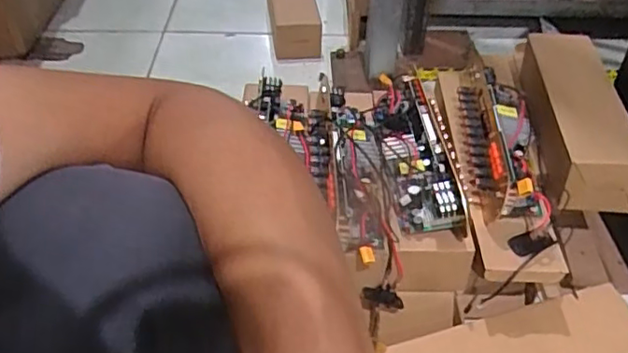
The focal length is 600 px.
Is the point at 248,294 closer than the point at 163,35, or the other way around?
the point at 248,294

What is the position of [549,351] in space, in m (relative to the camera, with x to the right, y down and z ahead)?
(0.254, 0.189, 0.649)

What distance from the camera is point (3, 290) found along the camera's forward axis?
198 mm

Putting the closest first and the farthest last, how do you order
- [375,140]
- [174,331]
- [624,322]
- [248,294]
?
[248,294] < [174,331] < [624,322] < [375,140]

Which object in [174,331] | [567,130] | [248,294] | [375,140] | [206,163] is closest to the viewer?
[248,294]

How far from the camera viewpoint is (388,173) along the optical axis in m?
0.721

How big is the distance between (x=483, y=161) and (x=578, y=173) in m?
0.106

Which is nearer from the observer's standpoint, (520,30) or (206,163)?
(206,163)

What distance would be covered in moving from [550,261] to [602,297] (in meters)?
0.091

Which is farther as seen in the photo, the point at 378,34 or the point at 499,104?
the point at 378,34

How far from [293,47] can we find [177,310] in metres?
0.997

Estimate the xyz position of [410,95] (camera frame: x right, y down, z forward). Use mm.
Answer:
(127, -106, 789)

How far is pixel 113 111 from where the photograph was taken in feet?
0.871

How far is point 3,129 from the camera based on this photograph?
233 mm

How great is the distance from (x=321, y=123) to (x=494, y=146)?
212 mm

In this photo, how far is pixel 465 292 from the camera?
73.7 cm

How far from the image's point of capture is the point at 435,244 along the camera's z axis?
656 mm

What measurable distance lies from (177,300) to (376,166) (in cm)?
52.7

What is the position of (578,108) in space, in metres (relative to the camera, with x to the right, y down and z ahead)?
(0.446, -0.114, 1.014)

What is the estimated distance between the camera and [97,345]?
0.644 feet

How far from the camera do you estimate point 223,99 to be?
284mm

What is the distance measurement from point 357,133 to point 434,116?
0.338 feet

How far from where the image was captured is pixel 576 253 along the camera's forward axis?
2.531 feet
